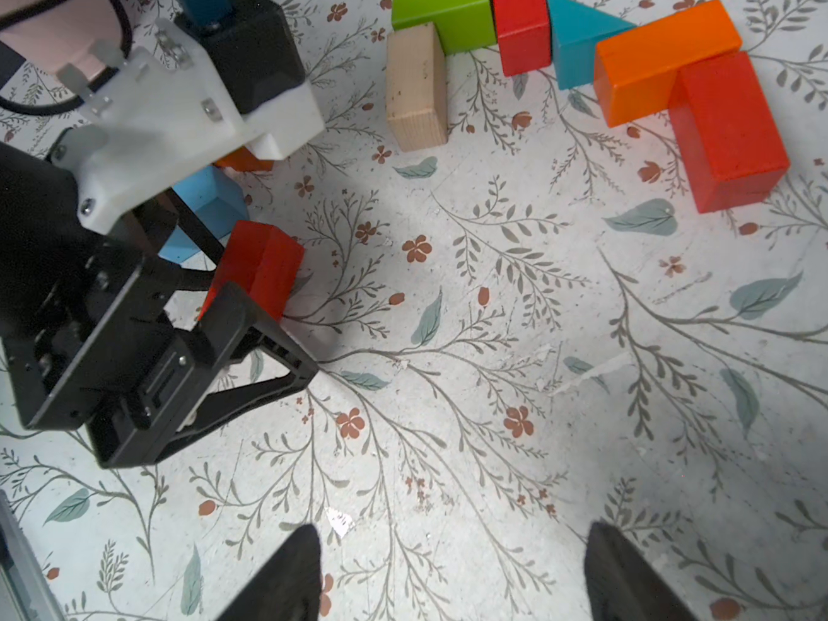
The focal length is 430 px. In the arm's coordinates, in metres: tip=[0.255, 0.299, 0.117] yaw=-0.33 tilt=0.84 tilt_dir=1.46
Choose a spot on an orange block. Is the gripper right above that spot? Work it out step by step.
Orange block: at (639, 59)
Spot straight below the gripper: (516, 513)
Gap right in the image ≈ 0.072 m
Gap up in the image ≈ 0.193 m
Image right, in the arm's axes = (cos(yaw), sin(yaw)) = (cos(-0.33), sin(-0.33)) = (0.946, -0.324)
Image up, in the arm's axes = (-sin(yaw), cos(yaw)) = (0.324, 0.946)
Move = gap right × image right + gap up × image up = 0.072 × (0.946, -0.324) + 0.193 × (0.324, 0.946) = (0.131, 0.159) m
New position = tip + move = (0.255, 0.299) + (0.131, 0.159) = (0.386, 0.458) m
Distance to move = √(0.131² + 0.159²) = 0.206 m
Lined up (within 0.02 m)? 0.206 ≥ 0.02, so no
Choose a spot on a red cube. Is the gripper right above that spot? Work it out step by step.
Red cube: at (732, 149)
Spot straight below the gripper: (516, 513)
Gap right in the image ≈ 0.103 m
Gap up in the image ≈ 0.140 m
Image right, in the arm's axes = (cos(yaw), sin(yaw)) = (cos(-0.33), sin(-0.33)) = (0.946, -0.324)
Image up, in the arm's axes = (-sin(yaw), cos(yaw)) = (0.324, 0.946)
Move = gap right × image right + gap up × image up = 0.103 × (0.946, -0.324) + 0.140 × (0.324, 0.946) = (0.143, 0.099) m
New position = tip + move = (0.255, 0.299) + (0.143, 0.099) = (0.398, 0.398) m
Distance to move = √(0.143² + 0.099²) = 0.174 m
Lined up (within 0.02 m)? 0.174 ≥ 0.02, so no
